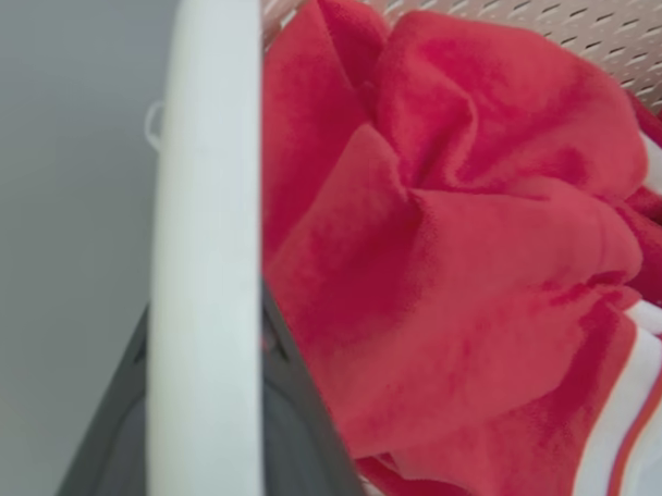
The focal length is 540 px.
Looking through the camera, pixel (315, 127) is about 15.3 centimeters away.
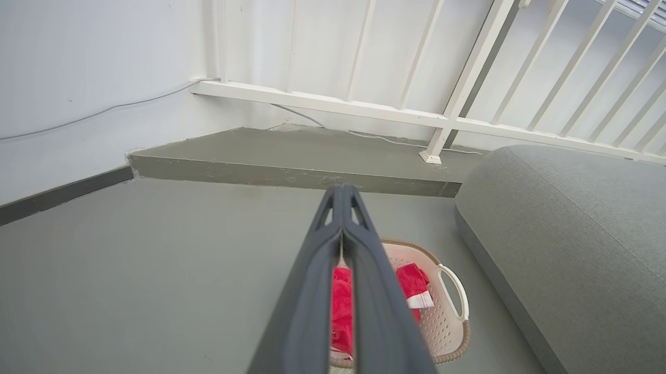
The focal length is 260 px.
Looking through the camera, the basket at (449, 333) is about 42.3 centimeters away.
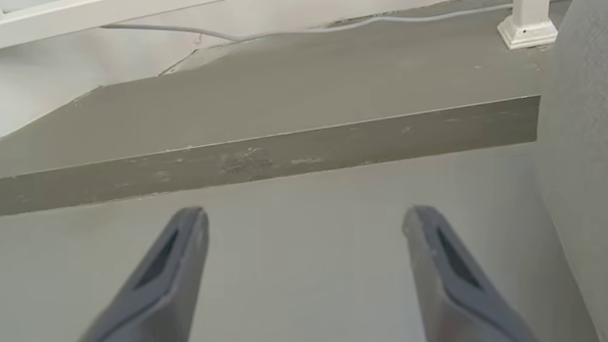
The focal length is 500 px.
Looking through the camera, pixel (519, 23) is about 69.4 centimeters away.
